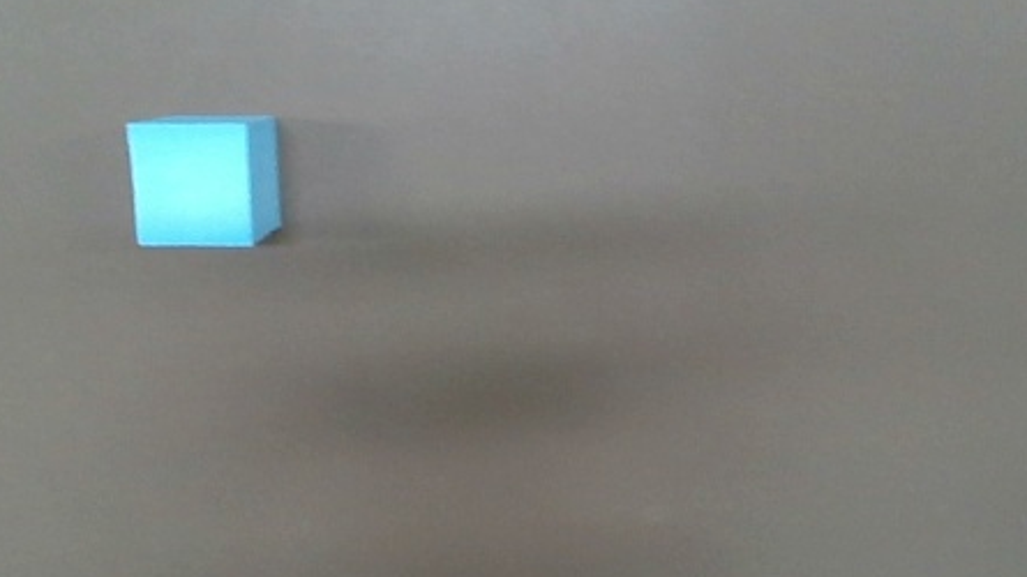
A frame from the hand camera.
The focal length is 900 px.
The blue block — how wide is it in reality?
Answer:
73 millimeters.
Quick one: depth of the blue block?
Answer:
435 millimeters.
